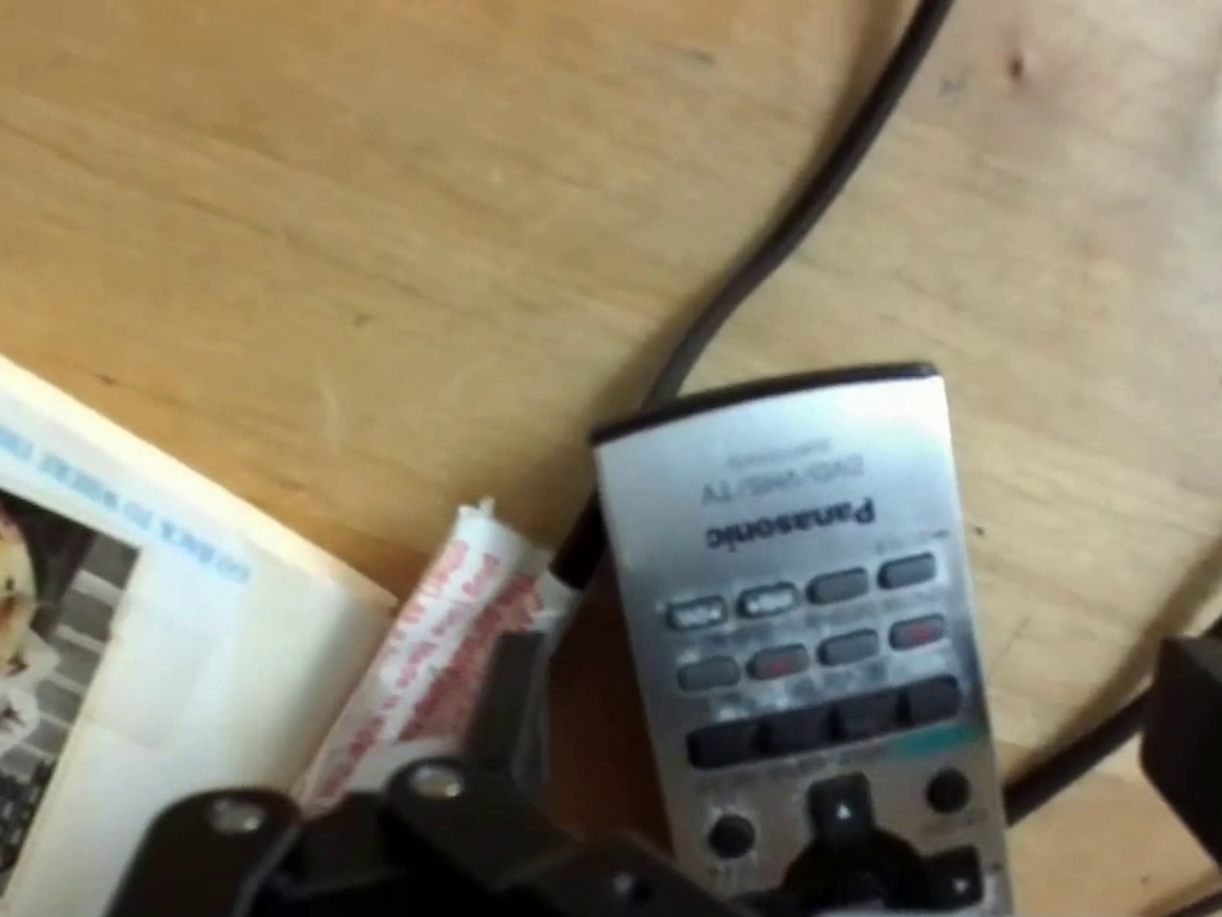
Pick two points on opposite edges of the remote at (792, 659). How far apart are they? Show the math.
Real size: about 4.9 cm
Opposite edges: (637, 681), (975, 635)
Size in pixels = sqrt((975 - 637)^2 + (681 - 635)^2) = 341 px
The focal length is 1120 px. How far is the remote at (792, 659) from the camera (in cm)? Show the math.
Distance from the camera = focal length * real size / size in pixels = 1120 * 4.9 / 341 = 16.1 cm
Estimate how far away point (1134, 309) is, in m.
0.185
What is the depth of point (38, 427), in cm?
15.7
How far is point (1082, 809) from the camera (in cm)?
19.8
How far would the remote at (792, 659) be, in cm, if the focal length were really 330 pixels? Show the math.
Distance from the camera = focal length * real size / size in pixels = 330 * 4.9 / 341 = 4.7 cm
